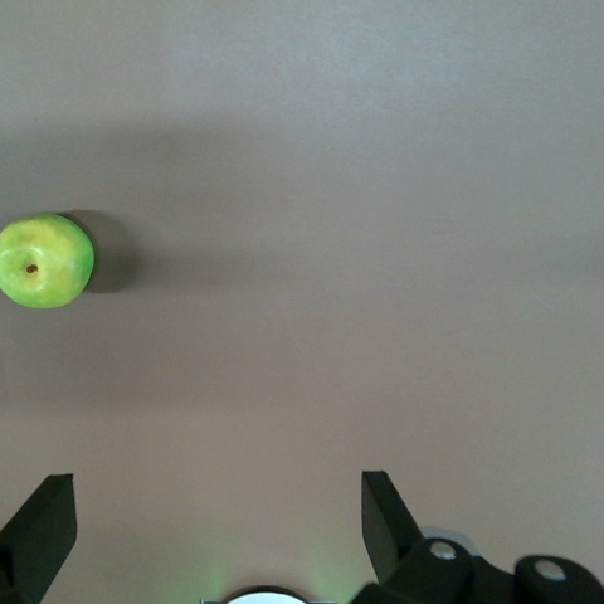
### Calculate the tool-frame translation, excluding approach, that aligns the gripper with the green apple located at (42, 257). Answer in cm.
Left 15.7 cm and up 7.0 cm.

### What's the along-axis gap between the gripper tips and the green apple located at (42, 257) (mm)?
242 mm.

